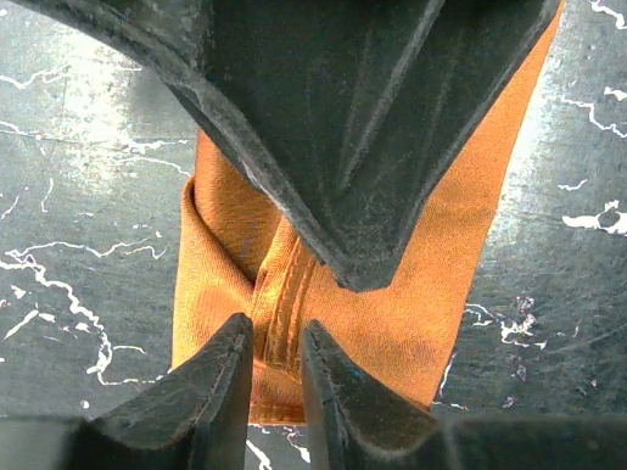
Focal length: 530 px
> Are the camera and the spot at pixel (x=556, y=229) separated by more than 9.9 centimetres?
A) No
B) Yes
B
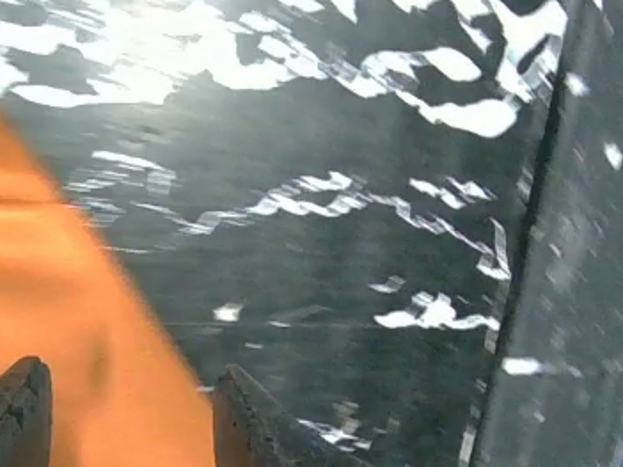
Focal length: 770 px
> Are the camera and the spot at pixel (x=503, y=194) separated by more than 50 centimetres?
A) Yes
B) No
B
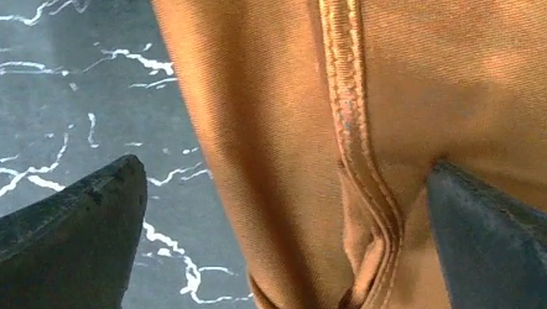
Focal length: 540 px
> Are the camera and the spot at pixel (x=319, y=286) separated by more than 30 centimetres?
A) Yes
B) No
B
